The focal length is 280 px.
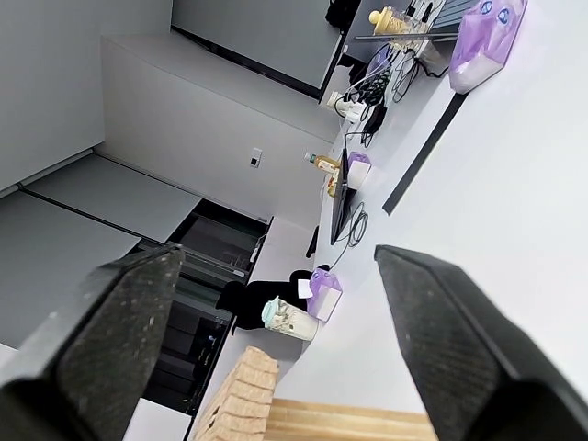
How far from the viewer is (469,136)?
0.439m

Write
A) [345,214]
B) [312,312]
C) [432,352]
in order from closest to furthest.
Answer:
1. [432,352]
2. [312,312]
3. [345,214]

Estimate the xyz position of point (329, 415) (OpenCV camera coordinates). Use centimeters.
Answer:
(2.3, 9.4, 14.7)

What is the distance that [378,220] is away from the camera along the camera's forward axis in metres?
0.663

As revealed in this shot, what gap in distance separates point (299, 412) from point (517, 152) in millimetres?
374

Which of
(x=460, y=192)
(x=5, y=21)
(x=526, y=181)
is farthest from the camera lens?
(x=5, y=21)

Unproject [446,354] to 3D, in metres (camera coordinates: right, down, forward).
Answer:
(0.037, 0.027, 0.065)

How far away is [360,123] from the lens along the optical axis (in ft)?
4.214

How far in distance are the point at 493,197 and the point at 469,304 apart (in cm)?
35.1

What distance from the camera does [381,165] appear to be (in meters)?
0.811

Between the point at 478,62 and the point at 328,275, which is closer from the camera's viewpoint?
the point at 478,62

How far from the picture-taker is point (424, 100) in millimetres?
686

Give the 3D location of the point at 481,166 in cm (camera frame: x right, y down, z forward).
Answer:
(26.7, -9.6, 38.1)

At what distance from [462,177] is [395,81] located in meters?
0.781

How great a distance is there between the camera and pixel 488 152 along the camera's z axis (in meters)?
0.379

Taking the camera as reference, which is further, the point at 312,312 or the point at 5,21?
the point at 5,21

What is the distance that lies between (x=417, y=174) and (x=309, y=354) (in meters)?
0.535

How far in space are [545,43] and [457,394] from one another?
497 millimetres

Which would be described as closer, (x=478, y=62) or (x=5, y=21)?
(x=478, y=62)

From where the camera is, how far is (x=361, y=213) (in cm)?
81.2

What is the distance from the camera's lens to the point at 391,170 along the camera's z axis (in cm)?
71.1

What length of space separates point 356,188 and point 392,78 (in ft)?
1.623

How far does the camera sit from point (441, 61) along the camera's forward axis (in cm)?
67.2
